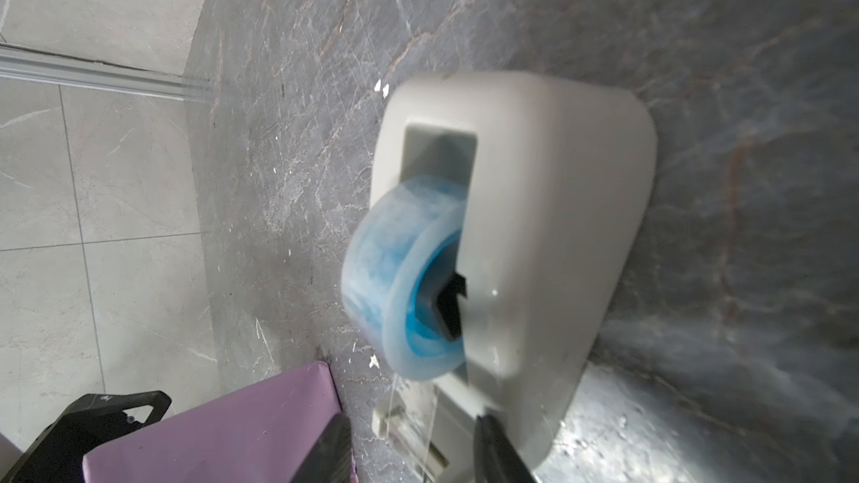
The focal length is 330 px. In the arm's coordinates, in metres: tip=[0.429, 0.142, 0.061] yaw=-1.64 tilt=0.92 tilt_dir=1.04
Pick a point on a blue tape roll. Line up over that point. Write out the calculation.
Blue tape roll: at (410, 228)
Spot straight below the gripper: (452, 405)
Gap right in the image: about 0.014 m, ignoring height (the point only appears left of the landing spot because of the viewpoint)
Gap up in the image: about 0.055 m
Image right, in the arm's axes = (cos(yaw), sin(yaw)) = (cos(-1.64), sin(-1.64)) = (-0.069, -0.998)
Image up, in the arm's axes = (-sin(yaw), cos(yaw)) = (0.998, -0.069)
Move = gap right * image right + gap up * image up = 0.014 * (-0.069, -0.998) + 0.055 * (0.998, -0.069) = (0.054, -0.018) m
New position = tip + move = (0.429, 0.142) + (0.054, -0.018) = (0.483, 0.124) m
Distance to move = sqrt(0.054^2 + (-0.018)^2) = 0.057 m
Lined up to begin with (within 0.02 m)? 0.057 >= 0.02, so no
